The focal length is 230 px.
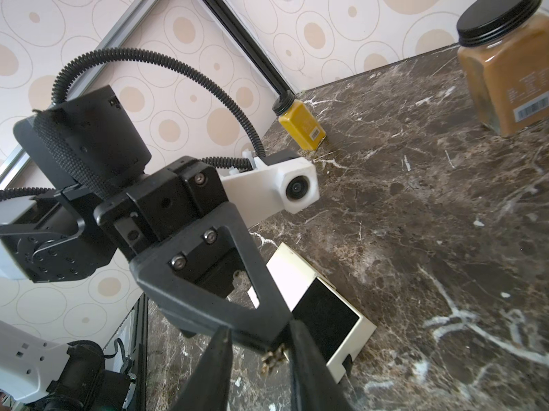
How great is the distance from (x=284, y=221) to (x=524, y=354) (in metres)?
0.28

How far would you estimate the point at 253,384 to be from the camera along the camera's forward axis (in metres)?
0.27

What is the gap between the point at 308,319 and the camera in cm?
23.0

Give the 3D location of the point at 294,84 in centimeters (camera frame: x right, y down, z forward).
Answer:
(5.9, -35.3, 72.4)

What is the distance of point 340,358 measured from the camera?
0.20 metres

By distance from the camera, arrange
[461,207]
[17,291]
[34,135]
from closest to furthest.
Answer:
[34,135] → [461,207] → [17,291]

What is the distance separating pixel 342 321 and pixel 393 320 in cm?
4.5

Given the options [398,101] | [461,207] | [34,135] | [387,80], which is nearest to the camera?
[34,135]

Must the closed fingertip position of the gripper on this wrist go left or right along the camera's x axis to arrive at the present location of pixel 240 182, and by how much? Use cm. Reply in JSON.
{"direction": "left", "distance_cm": 1.9}

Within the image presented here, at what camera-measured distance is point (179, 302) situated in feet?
0.35

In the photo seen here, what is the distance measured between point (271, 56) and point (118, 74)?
0.42 metres

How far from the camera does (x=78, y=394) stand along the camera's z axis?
34.9 centimetres

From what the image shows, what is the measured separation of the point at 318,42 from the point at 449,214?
48.3 cm

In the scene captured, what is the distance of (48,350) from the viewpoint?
13.25 inches

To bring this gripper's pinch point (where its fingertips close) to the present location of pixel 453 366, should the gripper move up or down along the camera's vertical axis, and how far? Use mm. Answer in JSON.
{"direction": "down", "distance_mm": 55}

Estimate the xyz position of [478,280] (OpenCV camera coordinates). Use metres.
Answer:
(0.155, 0.054, 0.187)

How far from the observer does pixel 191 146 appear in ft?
2.20

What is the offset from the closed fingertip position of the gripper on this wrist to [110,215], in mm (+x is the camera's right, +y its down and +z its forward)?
(-81, -45, 21)

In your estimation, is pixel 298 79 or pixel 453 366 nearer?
pixel 453 366

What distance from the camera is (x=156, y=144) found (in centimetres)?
62.5

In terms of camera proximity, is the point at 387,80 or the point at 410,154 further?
the point at 387,80

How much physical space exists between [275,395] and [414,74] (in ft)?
1.48

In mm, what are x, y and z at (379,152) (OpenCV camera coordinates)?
(145, -69, 331)

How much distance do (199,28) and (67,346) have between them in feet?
2.42

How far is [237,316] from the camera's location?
0.10 m

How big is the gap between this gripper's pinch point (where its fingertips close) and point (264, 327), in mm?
3

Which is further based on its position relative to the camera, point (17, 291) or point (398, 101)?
point (17, 291)
